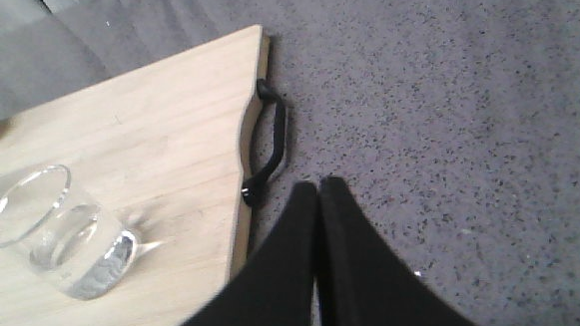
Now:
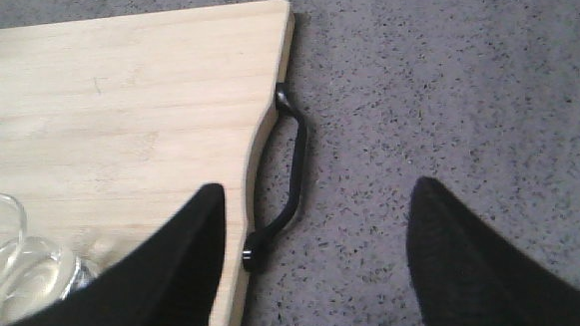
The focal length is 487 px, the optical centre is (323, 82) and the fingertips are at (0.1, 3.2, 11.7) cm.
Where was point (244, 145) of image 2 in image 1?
[235, 123]
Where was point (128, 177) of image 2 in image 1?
[149, 169]
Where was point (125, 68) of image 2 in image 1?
[138, 102]
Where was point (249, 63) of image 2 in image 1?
[233, 72]
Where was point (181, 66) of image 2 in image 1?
[181, 89]
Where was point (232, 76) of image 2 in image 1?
[221, 84]
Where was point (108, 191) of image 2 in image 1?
[135, 182]
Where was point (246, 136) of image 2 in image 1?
[236, 118]
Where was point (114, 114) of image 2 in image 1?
[133, 133]
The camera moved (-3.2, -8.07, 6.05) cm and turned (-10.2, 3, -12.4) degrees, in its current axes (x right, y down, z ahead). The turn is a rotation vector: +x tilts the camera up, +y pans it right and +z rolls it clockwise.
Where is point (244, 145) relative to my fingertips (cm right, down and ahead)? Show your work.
Match in image 1: (235, 123)
Lens distortion: small
With the camera's turn undone = (235, 123) rotated by (10.2, -3, 12.4) degrees = (211, 14)
Parallax in y = 14 - 145 = -131 px
Pixels from centre = 14 - 82 = -68 px
Depth = (focal length * move down - pixels from centre * move ahead) / parallax = (487 * (-8.07) - (-68) * 6.05) / (-131) = (-3930.09 - (-411.4)) / (-131) = -3518.69 / (-131) = 26.9 cm
Right of the camera = (x - centre x) * depth / focal length = (244 - 323) * 26.9 / 487 = -4.4 cm
Down from the camera = (y - centre y) * depth / focal length = (145 - 82) * 26.9 / 487 = 3.5 cm
From the fingertips = (right, down, depth) - fingertips = (-4.4, 3.5, 26.9) - (0.1, 3.2, 11.7) = (-4.5, 0.3, 15.2) cm
Would closing now pinch that exact spot? no
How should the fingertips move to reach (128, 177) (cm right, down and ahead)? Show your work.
Match in image 1: (149, 169)
Lens distortion: small
With the camera's turn undone = (149, 169) rotated by (10.2, -3, 12.4) degrees = (116, 40)
Parallax in y = 40 - 177 = -137 px
Pixels from centre = 40 - 82 = -42 px
Depth = (focal length * move down - pixels from centre * move ahead) / parallax = (487 * (-8.07) - (-42) * 6.05) / (-137) = (-3930.09 - (-254.1)) / (-137) = -3675.99 / (-137) = 26.8 cm
Right of the camera = (x - centre x) * depth / focal length = (128 - 323) * 26.8 / 487 = -10.7 cm
Down from the camera = (y - centre y) * depth / focal length = (177 - 82) * 26.8 / 487 = 5.2 cm
From the fingertips = (right, down, depth) - fingertips = (-10.7, 5.2, 26.8) - (0.1, 3.2, 11.7) = (-10.8, 2.0, 15.1) cm
Would closing now pinch that exact spot? no
